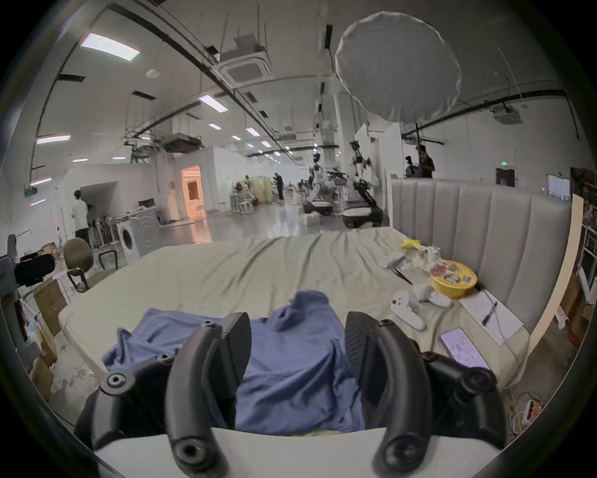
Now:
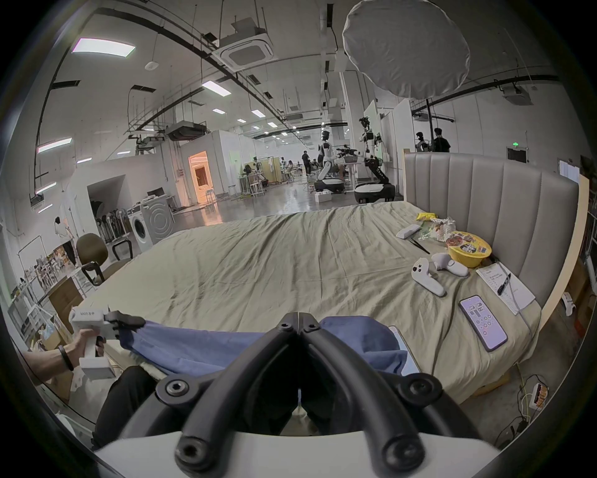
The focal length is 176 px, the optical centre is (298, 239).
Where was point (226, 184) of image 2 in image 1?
[216, 201]
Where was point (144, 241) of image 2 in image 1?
[131, 252]
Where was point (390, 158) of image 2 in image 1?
[378, 182]
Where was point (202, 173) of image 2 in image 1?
[194, 187]
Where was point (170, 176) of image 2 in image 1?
[162, 188]
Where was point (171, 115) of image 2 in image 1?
[168, 126]
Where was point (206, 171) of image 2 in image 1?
[198, 186]
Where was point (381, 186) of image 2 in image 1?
[370, 210]
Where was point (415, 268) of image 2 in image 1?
[395, 301]
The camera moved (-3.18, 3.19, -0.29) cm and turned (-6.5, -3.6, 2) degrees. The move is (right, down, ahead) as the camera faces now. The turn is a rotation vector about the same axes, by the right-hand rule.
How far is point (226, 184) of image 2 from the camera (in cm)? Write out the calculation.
Same point in image 1: (216, 201)
Lens distortion: too large to triangulate
Depth ~ 681.5 cm
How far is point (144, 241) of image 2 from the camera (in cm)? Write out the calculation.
Same point in image 1: (131, 252)
Lens distortion: too large to triangulate
Depth ~ 218.5 cm
